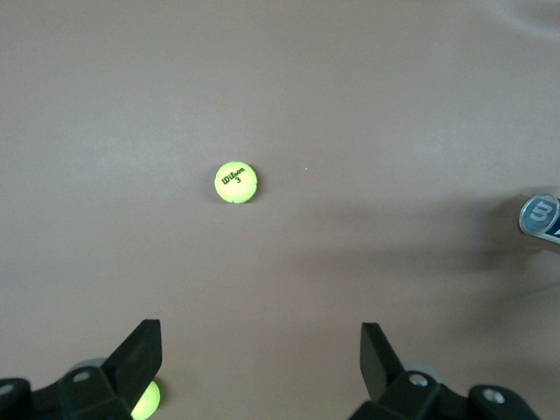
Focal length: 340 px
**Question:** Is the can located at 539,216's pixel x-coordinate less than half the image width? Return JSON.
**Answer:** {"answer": "no"}

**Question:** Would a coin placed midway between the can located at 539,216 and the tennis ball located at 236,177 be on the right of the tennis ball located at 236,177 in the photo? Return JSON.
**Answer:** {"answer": "yes"}

